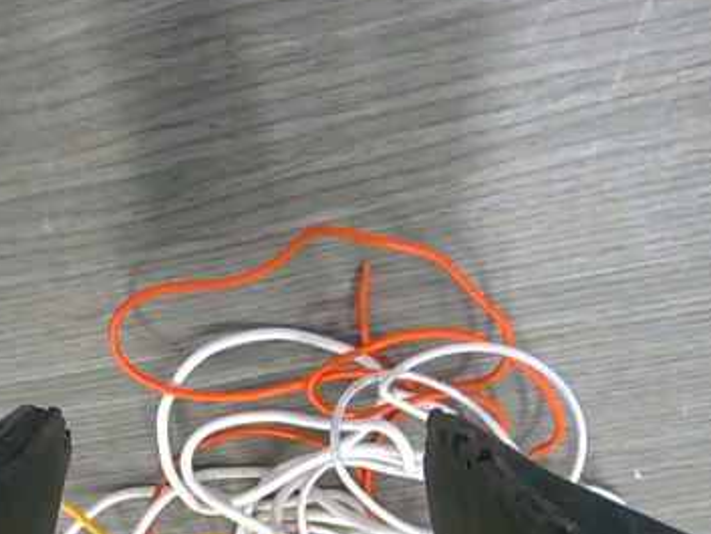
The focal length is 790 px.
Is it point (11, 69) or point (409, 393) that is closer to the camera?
point (11, 69)

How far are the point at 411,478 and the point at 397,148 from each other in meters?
0.088

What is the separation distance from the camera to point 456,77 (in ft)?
0.538

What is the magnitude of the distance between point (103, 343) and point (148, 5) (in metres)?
0.077

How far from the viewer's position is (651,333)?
19.4cm

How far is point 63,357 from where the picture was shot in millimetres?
183

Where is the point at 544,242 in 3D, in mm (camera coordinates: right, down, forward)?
(41, -5, 181)

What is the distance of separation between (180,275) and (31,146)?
42 mm

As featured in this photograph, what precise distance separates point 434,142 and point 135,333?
80 mm

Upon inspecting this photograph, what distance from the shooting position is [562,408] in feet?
0.661

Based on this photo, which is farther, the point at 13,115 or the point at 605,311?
the point at 605,311

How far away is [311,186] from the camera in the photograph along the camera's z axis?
0.171 meters

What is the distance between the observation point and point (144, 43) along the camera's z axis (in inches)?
6.08

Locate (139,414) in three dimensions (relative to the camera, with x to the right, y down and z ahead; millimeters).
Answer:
(-54, 37, 191)

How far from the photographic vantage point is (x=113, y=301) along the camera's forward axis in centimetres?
17.8

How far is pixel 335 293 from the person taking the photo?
182mm
